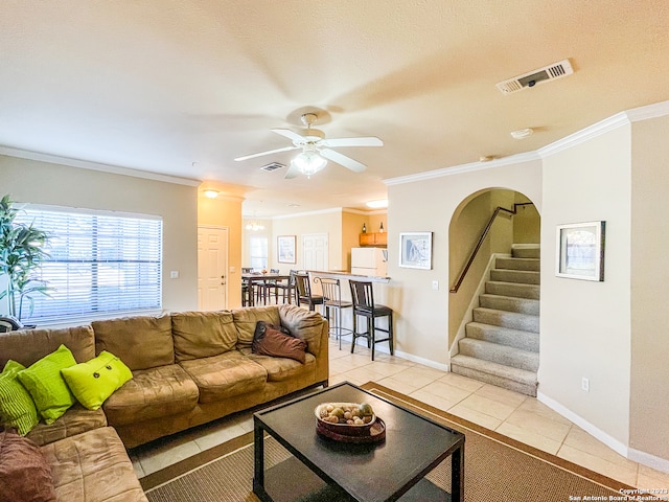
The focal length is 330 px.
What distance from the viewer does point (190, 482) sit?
215cm

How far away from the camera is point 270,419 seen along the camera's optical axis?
2.07 meters

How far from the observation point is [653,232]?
2461mm

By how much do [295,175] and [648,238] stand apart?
289 centimetres

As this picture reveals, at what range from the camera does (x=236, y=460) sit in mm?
2389

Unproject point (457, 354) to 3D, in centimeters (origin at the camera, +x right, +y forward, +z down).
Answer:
(166, 444, 139)

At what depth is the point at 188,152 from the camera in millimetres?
3680

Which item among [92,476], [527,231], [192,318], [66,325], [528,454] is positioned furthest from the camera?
[527,231]

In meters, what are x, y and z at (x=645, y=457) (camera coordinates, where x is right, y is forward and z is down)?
(2.32, 2.46, 1.54)

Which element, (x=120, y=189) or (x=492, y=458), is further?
(x=120, y=189)

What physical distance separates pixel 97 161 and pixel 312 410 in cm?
410

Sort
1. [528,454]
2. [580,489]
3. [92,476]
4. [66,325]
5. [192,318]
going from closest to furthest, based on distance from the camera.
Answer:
[92,476], [580,489], [528,454], [192,318], [66,325]

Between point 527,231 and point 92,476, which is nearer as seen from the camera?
point 92,476

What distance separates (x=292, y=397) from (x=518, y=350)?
2.75m

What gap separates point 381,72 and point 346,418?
82.2 inches

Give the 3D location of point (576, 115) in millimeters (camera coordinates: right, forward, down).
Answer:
(1947, 2648, -1089)

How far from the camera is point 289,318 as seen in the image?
149 inches

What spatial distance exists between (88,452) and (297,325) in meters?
2.09

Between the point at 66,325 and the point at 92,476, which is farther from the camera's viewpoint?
the point at 66,325

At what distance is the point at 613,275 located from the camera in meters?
2.71

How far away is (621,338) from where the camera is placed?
262 cm

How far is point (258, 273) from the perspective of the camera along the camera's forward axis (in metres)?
8.87

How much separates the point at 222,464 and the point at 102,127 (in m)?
3.01
